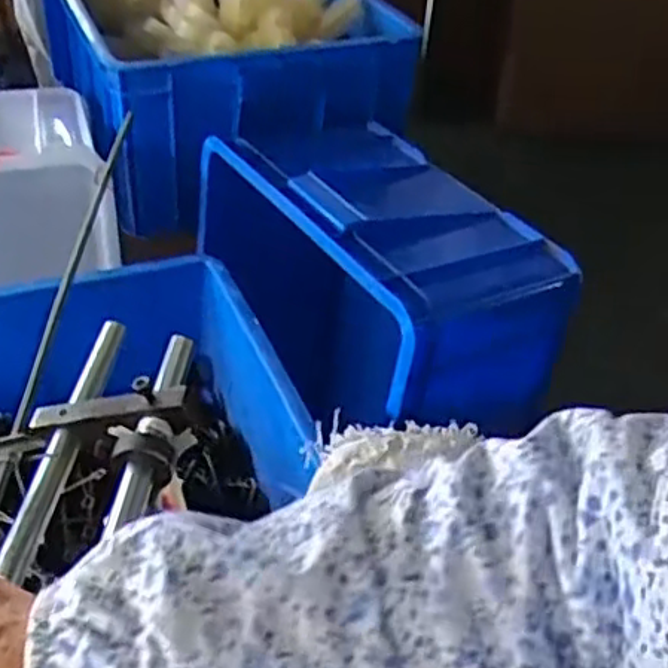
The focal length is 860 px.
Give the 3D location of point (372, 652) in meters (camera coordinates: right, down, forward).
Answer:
(0.013, 0.110, 0.302)

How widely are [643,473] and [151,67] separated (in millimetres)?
793

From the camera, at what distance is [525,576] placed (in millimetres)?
298

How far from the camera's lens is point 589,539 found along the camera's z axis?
29.2 centimetres

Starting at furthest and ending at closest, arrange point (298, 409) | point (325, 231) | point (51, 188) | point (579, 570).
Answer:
point (51, 188), point (325, 231), point (298, 409), point (579, 570)

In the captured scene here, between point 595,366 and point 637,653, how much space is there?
152.7 cm

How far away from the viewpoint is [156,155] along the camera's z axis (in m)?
1.02

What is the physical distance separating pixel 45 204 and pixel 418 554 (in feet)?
3.30

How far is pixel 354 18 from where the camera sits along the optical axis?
3.510 feet

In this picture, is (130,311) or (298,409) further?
(130,311)

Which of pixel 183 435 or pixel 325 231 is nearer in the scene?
pixel 183 435

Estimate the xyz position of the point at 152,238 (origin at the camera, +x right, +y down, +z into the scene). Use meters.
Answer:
(-0.235, -0.123, 1.111)

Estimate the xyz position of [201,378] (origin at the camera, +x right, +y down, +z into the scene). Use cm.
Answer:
(-16.0, 5.4, 104.0)

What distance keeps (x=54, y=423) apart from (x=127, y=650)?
8.40 inches

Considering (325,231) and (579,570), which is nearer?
(579,570)

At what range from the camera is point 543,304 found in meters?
0.85

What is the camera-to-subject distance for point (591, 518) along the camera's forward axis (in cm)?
29.4

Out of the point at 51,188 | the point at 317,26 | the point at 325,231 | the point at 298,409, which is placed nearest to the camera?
the point at 298,409

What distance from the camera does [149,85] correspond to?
95.5 cm

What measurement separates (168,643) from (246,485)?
0.64m

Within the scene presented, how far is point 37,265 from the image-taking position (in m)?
1.26

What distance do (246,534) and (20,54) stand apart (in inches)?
59.32

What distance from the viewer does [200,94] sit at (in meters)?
0.95
